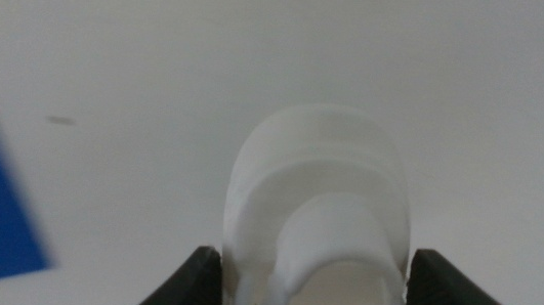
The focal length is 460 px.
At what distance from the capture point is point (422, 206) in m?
0.199

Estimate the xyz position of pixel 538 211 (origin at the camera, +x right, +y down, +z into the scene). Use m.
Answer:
(0.116, 0.026, 0.199)

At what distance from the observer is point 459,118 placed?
191 mm

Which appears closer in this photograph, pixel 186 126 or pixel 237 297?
pixel 237 297

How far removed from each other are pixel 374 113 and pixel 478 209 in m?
0.064

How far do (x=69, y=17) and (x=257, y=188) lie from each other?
0.378ft

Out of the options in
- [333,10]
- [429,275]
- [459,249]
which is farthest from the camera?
[459,249]

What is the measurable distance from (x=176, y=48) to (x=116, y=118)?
38 mm

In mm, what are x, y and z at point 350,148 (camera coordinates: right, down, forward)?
(32, -1, 188)

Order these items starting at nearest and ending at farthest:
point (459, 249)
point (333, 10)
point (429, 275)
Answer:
point (429, 275) < point (333, 10) < point (459, 249)

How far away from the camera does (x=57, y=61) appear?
7.34 inches

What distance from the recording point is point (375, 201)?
6.10 inches

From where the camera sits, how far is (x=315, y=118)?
189 mm

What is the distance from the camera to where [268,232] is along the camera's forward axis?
11.7cm

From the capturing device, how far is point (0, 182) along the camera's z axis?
0.196 meters

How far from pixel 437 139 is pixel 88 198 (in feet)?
0.488

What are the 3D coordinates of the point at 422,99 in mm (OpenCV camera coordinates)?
(62, -22, 190)

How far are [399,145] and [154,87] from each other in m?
0.103

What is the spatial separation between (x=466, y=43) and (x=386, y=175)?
62mm

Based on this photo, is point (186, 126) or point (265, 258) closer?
point (265, 258)

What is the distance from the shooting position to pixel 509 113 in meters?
0.190

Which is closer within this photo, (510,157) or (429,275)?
(429,275)

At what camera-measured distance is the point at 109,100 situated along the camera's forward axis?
0.190m
